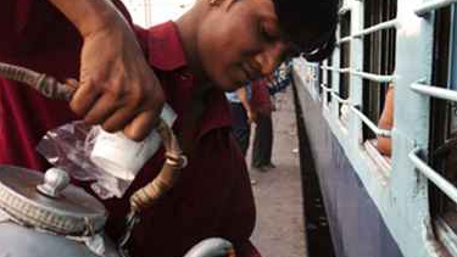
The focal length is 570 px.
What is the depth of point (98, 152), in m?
1.034
